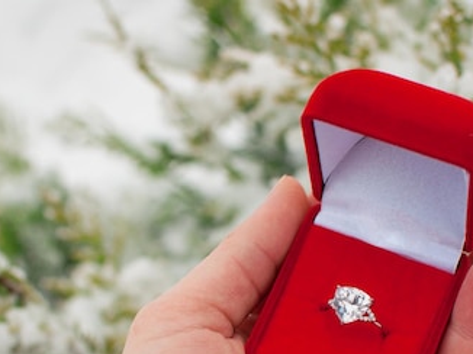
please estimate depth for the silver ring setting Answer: approx. 305 mm
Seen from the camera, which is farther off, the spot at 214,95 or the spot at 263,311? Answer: the spot at 214,95
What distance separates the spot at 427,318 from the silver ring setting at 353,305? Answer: approx. 21 mm
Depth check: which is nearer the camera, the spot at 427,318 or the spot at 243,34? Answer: the spot at 427,318
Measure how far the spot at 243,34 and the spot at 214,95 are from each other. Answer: approx. 56 mm
